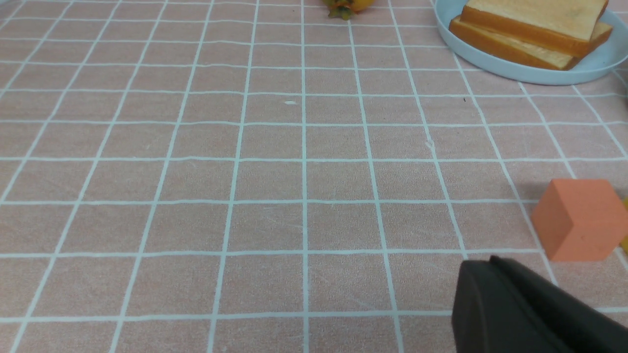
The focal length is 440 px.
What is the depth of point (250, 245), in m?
0.265
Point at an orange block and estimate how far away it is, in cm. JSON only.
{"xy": [579, 220], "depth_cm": 24.5}
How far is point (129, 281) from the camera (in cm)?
24.5
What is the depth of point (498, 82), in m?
0.394
